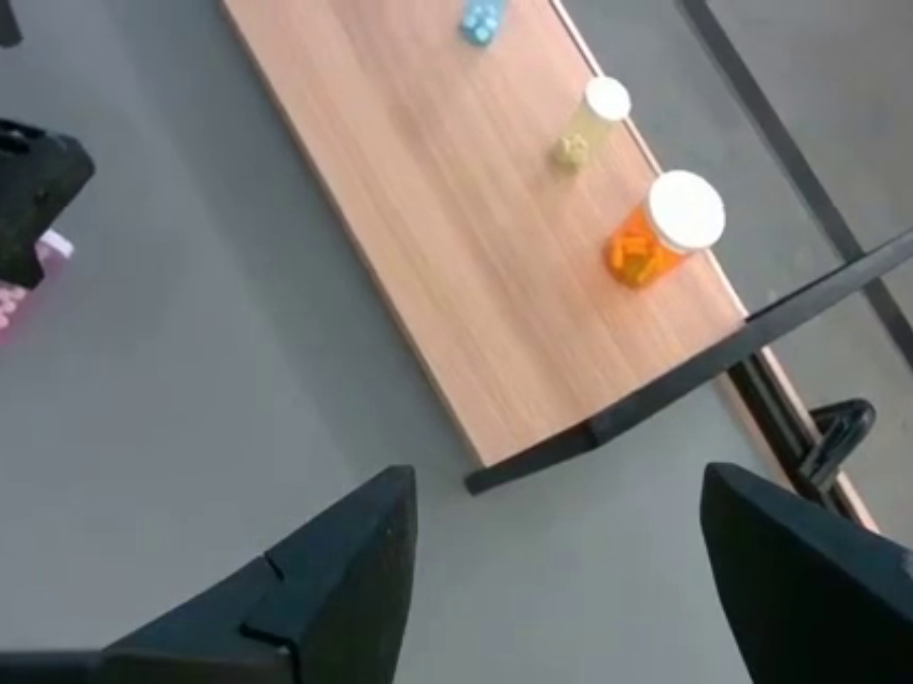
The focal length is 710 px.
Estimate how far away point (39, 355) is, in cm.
36.2
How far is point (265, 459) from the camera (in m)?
0.38
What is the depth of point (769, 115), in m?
1.67
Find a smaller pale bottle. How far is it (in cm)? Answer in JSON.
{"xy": [604, 108], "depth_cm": 37.6}
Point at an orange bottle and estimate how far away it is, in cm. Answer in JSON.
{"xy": [670, 229], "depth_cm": 36.4}
